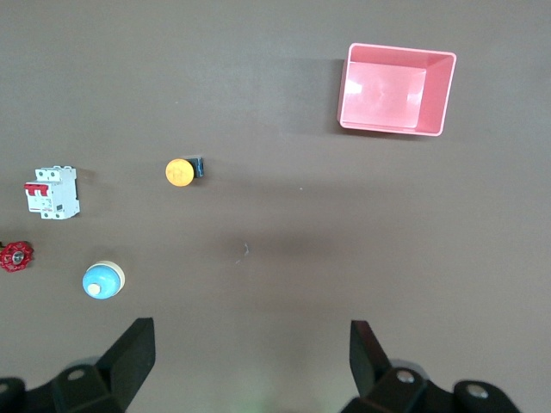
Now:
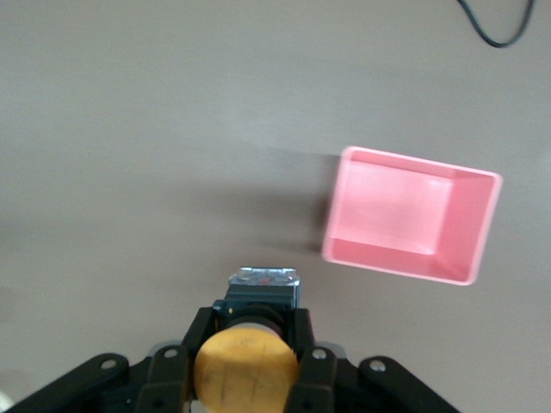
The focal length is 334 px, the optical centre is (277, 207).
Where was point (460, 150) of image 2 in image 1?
[430, 45]
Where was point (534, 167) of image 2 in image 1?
[485, 53]
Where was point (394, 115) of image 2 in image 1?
[381, 23]
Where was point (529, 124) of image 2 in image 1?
[479, 20]
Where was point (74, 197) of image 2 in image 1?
[153, 110]
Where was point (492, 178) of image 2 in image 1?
[452, 57]
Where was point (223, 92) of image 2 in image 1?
[255, 18]
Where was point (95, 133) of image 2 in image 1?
[163, 59]
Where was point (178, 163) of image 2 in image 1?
[227, 75]
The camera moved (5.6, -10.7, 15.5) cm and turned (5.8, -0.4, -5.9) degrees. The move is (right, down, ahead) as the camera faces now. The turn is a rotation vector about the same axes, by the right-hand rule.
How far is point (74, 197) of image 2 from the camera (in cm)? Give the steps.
Same point in image 1: (153, 110)
Lens distortion: small
Without the rotation = (153, 110) rotated by (-5.8, 0.4, 5.9) degrees = (167, 134)
Parallax in x = 167 − 74 = 93 px
Pixels from centre = 167 − 277 = -110 px
Depth = (focal length × move right − pixels from centre × move ahead) / parallax = (334 × 5.6 − (-110) × 15.5) / 93 = (1870.4 − (-1705)) / 93 = 3575.4 / 93 = 38.4 cm
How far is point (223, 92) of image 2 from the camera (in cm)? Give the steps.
Same point in image 1: (255, 18)
Lens distortion: small
Without the rotation = (255, 18) rotated by (-5.8, 0.4, 5.9) degrees = (275, 59)
Parallax in x = 275 − 223 = 52 px
Pixels from centre = 275 − 277 = -2 px
Depth = (focal length × move right − pixels from centre × move ahead) / parallax = (334 × 5.6 − (-2) × 15.5) / 52 = (1870.4 − (-31)) / 52 = 1901.4 / 52 = 36.6 cm
